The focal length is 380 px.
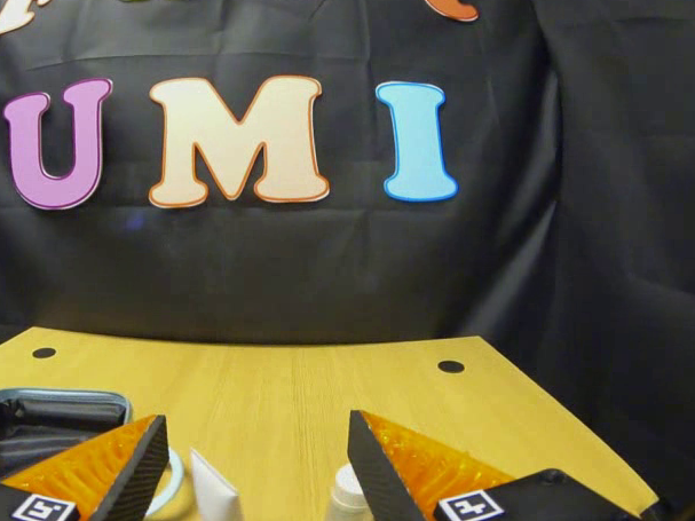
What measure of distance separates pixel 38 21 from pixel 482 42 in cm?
124.9

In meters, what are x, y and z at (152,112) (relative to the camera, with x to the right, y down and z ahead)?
(-0.406, -0.373, 0.669)

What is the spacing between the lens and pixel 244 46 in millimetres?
710

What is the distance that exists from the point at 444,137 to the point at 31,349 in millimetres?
1150

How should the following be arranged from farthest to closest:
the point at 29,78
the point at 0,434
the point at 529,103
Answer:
the point at 529,103 → the point at 29,78 → the point at 0,434

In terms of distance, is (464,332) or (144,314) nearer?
(144,314)

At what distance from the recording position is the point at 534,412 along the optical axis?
54.8 cm

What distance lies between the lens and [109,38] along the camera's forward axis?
1.983 feet

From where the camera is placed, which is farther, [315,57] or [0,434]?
[315,57]

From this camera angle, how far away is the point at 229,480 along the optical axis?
0.371 metres

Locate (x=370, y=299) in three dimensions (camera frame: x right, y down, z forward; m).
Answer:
(0.055, 0.101, 0.854)

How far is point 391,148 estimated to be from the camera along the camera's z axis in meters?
0.823

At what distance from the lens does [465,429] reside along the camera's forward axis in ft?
1.688

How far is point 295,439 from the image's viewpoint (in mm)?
479

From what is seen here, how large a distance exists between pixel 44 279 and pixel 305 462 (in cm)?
76.5

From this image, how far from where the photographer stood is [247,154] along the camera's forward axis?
2.413 feet

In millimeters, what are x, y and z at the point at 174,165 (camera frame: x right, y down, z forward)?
(-356, -232, 699)

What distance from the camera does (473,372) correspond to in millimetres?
727

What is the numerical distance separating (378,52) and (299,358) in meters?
0.845

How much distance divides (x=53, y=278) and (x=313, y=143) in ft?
2.356

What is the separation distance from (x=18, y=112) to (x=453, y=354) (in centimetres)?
125.9

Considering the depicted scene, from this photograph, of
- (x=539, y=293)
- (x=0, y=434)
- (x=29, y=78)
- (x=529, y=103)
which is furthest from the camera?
(x=539, y=293)

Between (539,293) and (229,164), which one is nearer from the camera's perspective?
(229,164)
